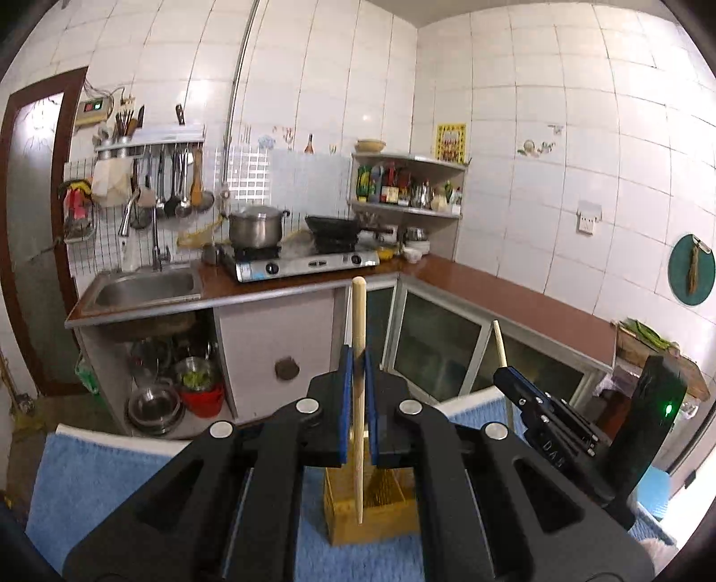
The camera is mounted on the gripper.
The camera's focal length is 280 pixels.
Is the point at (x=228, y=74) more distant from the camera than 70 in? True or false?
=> false
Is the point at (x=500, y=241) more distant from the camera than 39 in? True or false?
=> true
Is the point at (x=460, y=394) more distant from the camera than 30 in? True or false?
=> true
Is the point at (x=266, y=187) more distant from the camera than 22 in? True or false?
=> true
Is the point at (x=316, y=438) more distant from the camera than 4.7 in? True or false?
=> false
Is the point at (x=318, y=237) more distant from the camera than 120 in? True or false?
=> false
